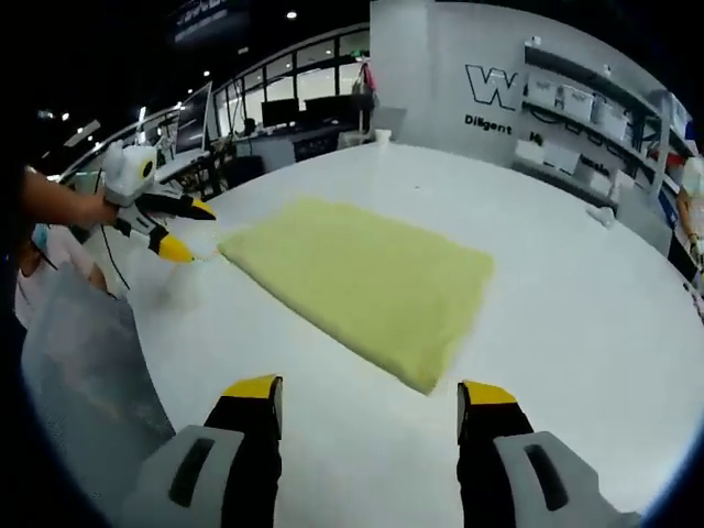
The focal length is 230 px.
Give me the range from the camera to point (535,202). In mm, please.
502 mm.
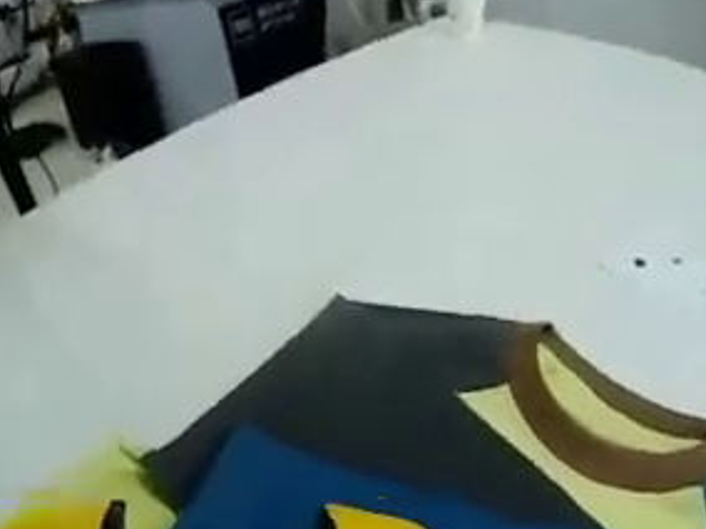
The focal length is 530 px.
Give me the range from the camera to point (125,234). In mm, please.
398 mm.
